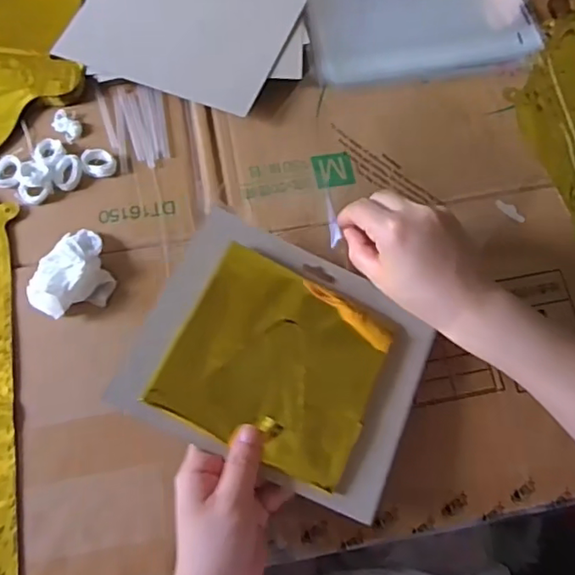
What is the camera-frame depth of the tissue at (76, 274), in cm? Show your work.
Edges: (28, 302), (113, 277)
Physical size across the line of sight ≈ 6.9 cm
Size in pixels = √((113 - 28)² + (302 - 277)²) = 89 px
Focal length ≈ 570 px
Depth = focal length · physical size / size in pixels = 570 · 6.9 / 89 = 44.2 cm
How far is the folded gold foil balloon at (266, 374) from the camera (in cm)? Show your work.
Edges: (179, 332), (362, 426)
Physical size across the line of sight ≈ 14.2 cm
Size in pixels = √((362 - 179)² + (426 - 332)²) = 206 px
Depth = focal length · physical size / size in pixels = 570 · 14.2 / 206 = 39.3 cm
